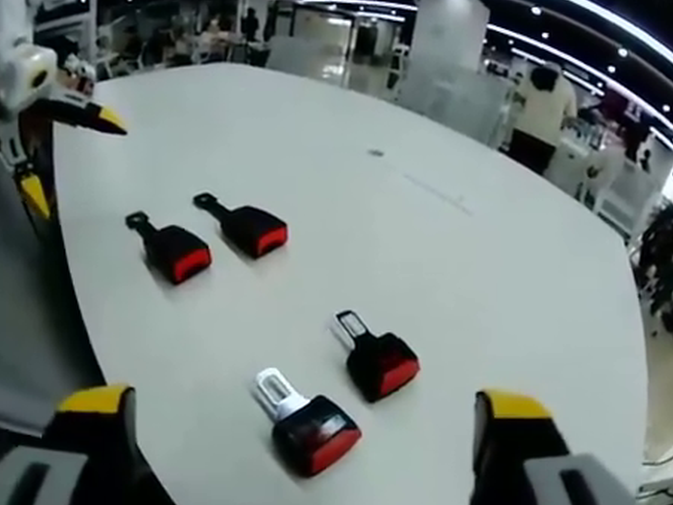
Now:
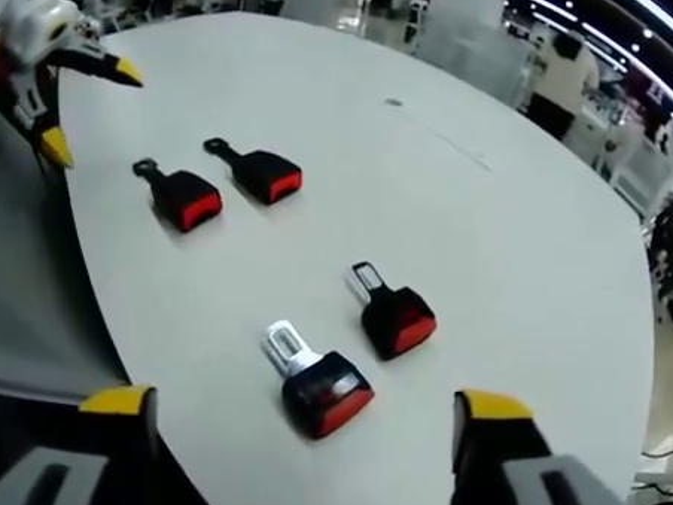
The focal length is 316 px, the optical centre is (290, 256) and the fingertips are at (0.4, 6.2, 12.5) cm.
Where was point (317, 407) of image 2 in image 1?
[306, 448]
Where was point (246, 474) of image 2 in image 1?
out of view
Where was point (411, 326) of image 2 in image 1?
[395, 369]
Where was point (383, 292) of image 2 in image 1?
[367, 339]
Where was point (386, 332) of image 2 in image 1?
[371, 376]
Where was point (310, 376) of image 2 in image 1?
[299, 418]
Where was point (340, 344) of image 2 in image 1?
[326, 389]
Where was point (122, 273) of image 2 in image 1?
[117, 323]
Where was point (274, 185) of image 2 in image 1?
[262, 239]
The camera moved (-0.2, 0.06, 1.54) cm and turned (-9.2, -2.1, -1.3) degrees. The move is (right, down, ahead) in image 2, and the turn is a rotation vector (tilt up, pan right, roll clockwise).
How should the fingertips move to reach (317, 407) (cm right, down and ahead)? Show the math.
Match in image 1: (306, 448)
Lens distortion: too large to triangulate
Depth ≈ 17.9 cm
Right of the camera ≈ 1.6 cm
Down from the camera ≈ 9.3 cm
From the fingertips = (right, down, depth) - fingertips = (1.6, 9.3, 17.9) - (0.4, 6.2, 12.5) = (1.2, 3.1, 5.4) cm
Between the fingers? no
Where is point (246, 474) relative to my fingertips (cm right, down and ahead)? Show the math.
Match in image 1: out of view, so can't triangulate
Depth ≈ 16.7 cm
Right of the camera ≈ -2.9 cm
Down from the camera ≈ 14.1 cm
From the fingertips = (right, down, depth) - fingertips = (-2.9, 14.1, 16.7) - (0.4, 6.2, 12.5) = (-3.3, 7.9, 4.2) cm
Between the fingers? no
